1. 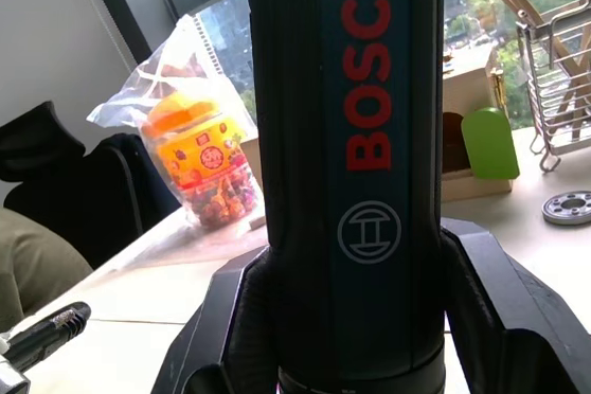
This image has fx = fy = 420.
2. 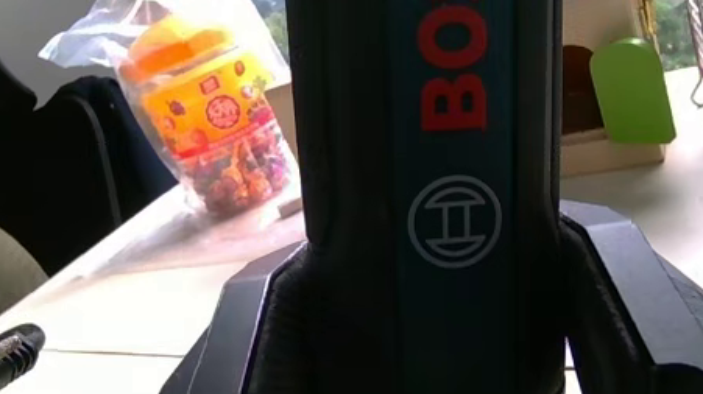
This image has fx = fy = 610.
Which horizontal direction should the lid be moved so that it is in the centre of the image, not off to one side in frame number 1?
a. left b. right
b
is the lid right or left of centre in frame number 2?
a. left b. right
a
